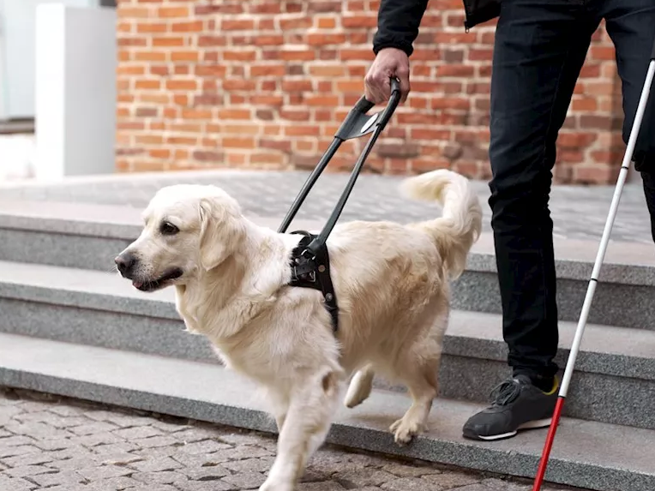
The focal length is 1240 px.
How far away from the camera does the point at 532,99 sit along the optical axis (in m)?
3.66

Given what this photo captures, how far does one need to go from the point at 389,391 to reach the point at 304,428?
98cm

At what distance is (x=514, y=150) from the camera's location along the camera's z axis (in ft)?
12.0

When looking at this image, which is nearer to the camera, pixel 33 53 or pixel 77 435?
pixel 77 435

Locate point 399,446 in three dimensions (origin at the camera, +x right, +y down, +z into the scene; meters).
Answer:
(0.23, 0.64, 3.92)

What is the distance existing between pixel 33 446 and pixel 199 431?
58 centimetres

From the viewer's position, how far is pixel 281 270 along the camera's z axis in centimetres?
357

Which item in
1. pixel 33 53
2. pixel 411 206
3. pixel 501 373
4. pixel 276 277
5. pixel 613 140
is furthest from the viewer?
pixel 33 53

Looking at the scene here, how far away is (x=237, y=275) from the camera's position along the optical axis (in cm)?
354

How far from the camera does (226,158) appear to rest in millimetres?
9414

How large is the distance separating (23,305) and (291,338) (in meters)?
2.26

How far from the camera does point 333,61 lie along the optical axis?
28.8 ft

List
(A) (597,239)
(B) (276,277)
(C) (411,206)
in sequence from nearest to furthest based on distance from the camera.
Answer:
(B) (276,277) → (A) (597,239) → (C) (411,206)

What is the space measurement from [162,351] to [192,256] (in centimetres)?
165

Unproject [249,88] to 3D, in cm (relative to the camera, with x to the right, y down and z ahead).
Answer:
(-58, -117, 921)

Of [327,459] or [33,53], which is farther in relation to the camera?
[33,53]

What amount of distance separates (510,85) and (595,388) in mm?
1052

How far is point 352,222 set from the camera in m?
3.86

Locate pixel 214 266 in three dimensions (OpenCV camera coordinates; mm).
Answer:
(-317, 58, 3467)

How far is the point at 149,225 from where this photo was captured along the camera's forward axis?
3415 mm

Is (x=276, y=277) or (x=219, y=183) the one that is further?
(x=219, y=183)

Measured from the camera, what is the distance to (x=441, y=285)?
12.8ft

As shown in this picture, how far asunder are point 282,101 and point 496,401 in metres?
5.49
